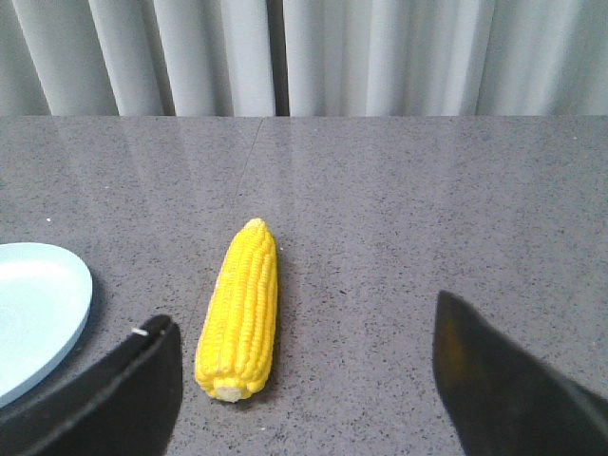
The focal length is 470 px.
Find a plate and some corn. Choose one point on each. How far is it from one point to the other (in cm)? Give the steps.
Plate: pixel (45, 280), depth ≈ 41.9 cm
Corn: pixel (233, 360), depth ≈ 29.9 cm
Difference across the image ≈ 18.7 cm
Depth difference = 41.9 − 29.9 = 12.0 cm
Distance = √(difference across the image² + depth difference²) = √(18.7² + 12.0²) = 22.2 cm
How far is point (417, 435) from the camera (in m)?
0.30
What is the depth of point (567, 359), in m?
0.34
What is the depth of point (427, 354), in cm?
34.7
